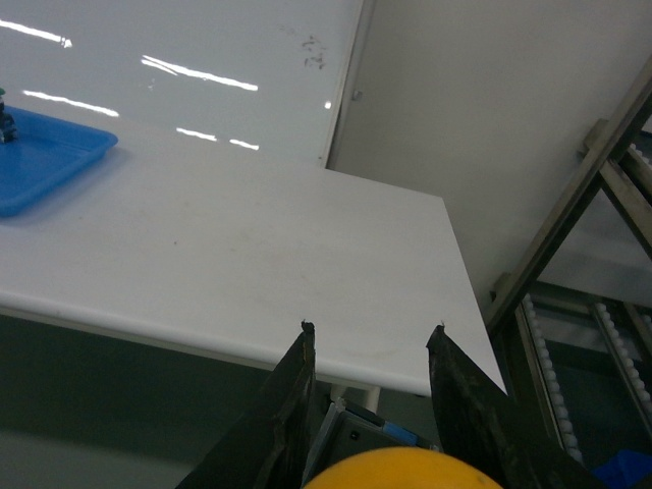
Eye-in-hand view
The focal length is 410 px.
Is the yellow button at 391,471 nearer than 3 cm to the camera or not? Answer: no
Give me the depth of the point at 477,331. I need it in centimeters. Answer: 55.6 cm
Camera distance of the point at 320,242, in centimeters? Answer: 62.8 cm
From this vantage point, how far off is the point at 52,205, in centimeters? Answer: 54.8 cm
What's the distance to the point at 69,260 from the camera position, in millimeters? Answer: 482 mm
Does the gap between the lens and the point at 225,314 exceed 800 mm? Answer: no
